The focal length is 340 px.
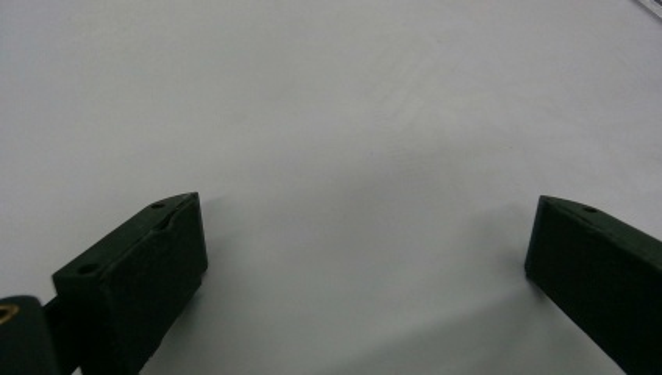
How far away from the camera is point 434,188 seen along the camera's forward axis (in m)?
0.109

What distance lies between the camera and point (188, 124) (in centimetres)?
12.1

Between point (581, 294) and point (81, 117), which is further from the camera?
point (81, 117)

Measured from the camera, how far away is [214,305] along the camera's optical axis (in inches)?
3.65

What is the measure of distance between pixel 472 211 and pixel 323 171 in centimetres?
4.9

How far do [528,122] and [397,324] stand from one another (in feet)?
0.281

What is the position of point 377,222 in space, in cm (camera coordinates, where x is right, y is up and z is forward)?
(1.5, -1.1, 10.4)

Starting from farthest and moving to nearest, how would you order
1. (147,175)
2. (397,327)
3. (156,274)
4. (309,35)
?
(309,35)
(147,175)
(397,327)
(156,274)

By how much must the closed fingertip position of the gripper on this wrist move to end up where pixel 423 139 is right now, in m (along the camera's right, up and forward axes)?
(0.022, 0.023, 0.005)

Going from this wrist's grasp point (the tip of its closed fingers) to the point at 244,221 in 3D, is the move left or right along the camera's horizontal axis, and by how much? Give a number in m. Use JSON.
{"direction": "left", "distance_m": 0.037}

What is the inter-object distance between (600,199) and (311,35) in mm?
121

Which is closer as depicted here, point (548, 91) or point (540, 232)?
point (540, 232)

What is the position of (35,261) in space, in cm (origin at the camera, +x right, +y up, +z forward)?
(-8.7, -2.2, 9.9)

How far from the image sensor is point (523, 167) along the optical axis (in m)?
0.112

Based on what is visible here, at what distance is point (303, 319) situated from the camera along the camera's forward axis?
0.298ft

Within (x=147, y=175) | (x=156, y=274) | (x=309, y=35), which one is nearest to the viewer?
(x=156, y=274)

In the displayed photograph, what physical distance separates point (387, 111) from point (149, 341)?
9.9 centimetres

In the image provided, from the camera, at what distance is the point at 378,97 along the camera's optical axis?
4.97 inches

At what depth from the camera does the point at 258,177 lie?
0.364 feet

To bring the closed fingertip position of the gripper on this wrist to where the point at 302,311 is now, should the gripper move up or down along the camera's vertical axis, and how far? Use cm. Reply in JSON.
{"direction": "down", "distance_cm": 2.7}

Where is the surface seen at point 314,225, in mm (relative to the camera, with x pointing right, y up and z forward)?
(-5, -12, 103)

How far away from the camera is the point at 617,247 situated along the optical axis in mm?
62

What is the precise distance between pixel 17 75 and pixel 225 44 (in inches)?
3.22

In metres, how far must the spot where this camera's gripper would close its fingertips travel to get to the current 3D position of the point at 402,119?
0.036

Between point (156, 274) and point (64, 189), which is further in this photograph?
point (64, 189)

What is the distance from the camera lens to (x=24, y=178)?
11.2cm

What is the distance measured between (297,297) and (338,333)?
0.014 m
